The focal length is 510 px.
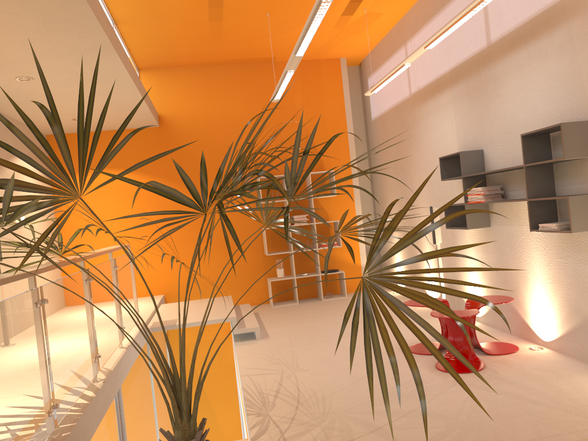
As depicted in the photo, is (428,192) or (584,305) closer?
(584,305)

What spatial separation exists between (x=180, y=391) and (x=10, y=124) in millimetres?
1605

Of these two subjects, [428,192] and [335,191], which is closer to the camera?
[428,192]

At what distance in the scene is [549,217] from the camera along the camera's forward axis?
4124 mm

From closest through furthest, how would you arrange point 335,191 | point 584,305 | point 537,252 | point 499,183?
point 584,305 → point 537,252 → point 499,183 → point 335,191

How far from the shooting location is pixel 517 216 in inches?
185

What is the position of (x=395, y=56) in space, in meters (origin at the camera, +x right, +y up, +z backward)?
(1.43, 2.31, -7.17)

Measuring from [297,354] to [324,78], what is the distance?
4888mm

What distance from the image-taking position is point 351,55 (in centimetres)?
827

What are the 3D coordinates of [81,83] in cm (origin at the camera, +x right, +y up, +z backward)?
(-82, 53, -196)

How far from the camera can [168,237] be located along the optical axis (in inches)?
312

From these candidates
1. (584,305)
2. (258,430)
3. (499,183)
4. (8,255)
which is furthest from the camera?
(8,255)

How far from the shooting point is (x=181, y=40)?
680 cm

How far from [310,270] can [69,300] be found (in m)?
5.42

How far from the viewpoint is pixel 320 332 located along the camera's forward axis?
5.90 m

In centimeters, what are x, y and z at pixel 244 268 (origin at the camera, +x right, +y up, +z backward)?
(-78, -76, -810)

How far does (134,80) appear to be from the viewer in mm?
5463

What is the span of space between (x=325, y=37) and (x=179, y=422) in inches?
235

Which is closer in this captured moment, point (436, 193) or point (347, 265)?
point (436, 193)

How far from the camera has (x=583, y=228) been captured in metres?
3.64

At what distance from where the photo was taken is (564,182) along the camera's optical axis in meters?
4.02

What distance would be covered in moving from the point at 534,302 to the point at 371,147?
4.61 metres

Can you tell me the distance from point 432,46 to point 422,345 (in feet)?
9.23
